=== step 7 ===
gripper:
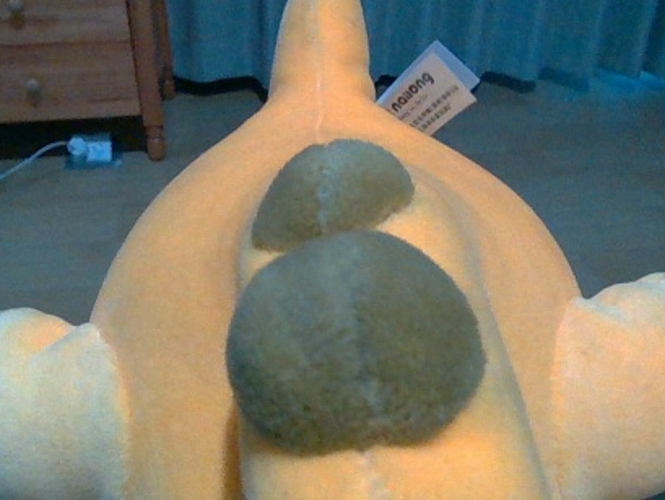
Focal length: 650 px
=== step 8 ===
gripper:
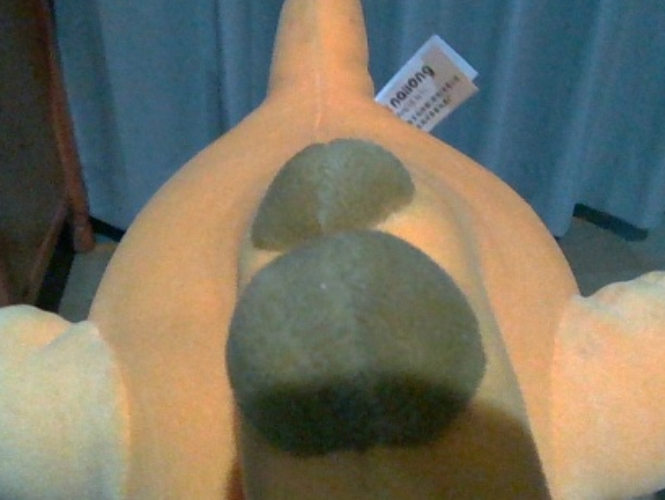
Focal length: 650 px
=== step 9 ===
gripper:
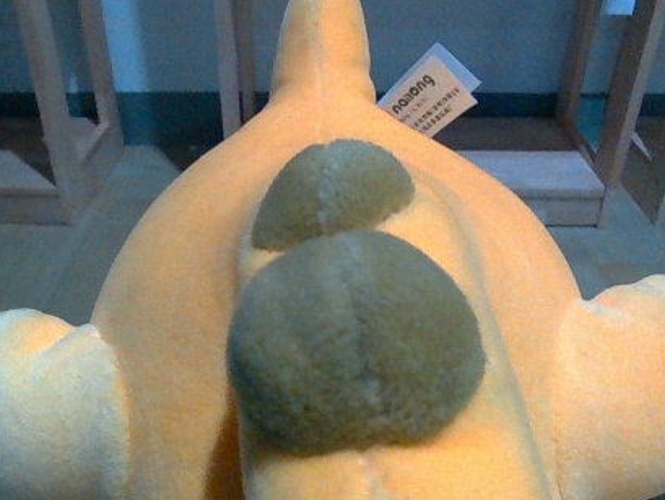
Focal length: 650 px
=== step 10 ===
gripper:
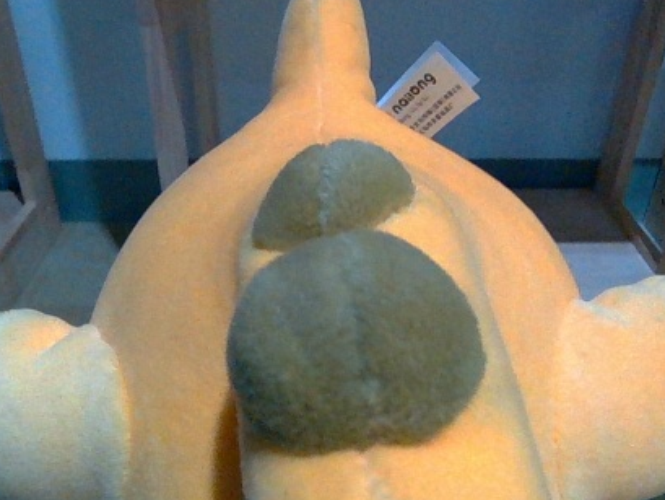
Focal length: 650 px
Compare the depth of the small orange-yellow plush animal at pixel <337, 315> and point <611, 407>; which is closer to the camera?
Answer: small orange-yellow plush animal at pixel <337, 315>
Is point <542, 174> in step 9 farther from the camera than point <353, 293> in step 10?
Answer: Yes
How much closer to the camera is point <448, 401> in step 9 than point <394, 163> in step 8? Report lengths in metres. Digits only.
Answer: 0.020
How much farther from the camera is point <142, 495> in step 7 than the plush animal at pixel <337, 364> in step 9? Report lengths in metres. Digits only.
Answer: 0.057
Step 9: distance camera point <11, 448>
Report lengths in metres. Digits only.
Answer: 0.122
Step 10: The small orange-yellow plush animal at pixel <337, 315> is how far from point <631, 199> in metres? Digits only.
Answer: 1.172
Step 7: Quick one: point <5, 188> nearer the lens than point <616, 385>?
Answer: No
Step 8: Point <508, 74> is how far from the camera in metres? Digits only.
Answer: 0.909
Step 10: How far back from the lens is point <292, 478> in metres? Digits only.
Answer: 0.064
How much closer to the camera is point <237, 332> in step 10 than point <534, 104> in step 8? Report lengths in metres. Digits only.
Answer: 0.901
